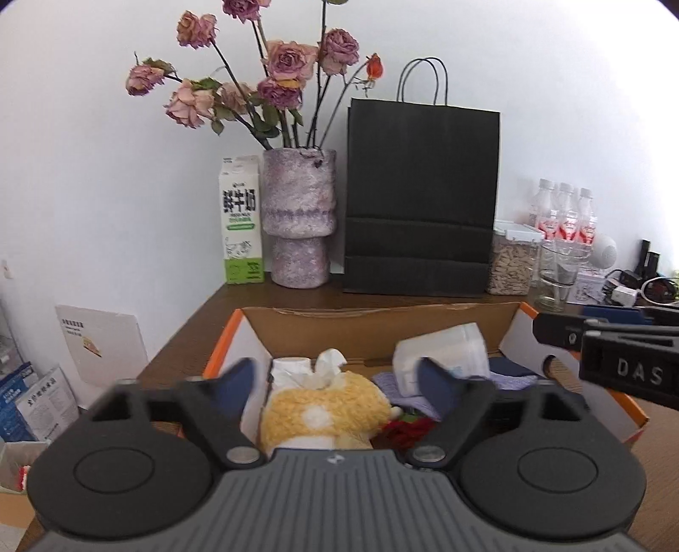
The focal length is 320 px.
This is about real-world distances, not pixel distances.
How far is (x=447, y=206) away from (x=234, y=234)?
1.216ft

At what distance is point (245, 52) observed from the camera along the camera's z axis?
0.499 metres

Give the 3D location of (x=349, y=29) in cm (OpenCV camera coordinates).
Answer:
(2.5, -49.8, 47.4)

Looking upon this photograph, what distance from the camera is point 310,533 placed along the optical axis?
39mm

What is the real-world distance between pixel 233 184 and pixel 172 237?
0.842 feet

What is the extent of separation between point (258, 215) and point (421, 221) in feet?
0.914

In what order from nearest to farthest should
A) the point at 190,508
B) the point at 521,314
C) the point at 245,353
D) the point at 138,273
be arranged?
1. the point at 190,508
2. the point at 245,353
3. the point at 521,314
4. the point at 138,273

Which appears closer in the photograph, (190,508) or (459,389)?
(190,508)

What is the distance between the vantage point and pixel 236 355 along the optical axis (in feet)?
0.871

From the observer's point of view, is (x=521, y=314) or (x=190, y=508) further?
(x=521, y=314)

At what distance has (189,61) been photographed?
1.662 ft

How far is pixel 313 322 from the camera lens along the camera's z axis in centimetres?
32.6

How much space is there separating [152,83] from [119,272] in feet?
1.725

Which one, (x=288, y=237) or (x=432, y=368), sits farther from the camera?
(x=288, y=237)

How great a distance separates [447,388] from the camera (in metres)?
0.111

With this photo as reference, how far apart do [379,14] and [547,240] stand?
555 millimetres

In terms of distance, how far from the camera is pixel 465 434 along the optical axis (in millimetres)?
65

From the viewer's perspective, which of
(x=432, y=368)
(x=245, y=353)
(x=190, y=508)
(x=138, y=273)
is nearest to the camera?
(x=190, y=508)

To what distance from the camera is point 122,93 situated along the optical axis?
21.00 inches

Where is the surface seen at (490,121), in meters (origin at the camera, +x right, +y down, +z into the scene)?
(0.247, -0.263, 0.419)

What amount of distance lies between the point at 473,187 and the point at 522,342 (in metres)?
0.268

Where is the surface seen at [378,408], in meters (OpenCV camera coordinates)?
(0.032, 0.094, 0.227)

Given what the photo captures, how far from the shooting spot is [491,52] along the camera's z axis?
462 mm
